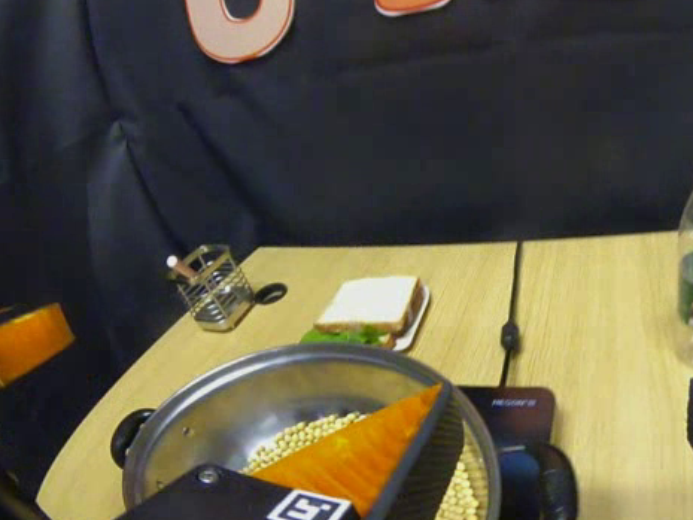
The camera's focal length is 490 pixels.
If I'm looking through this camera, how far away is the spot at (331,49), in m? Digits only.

0.663

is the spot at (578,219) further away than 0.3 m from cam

Yes.

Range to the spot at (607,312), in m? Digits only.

0.430

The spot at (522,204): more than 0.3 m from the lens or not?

Yes.

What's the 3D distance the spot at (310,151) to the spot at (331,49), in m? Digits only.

0.191

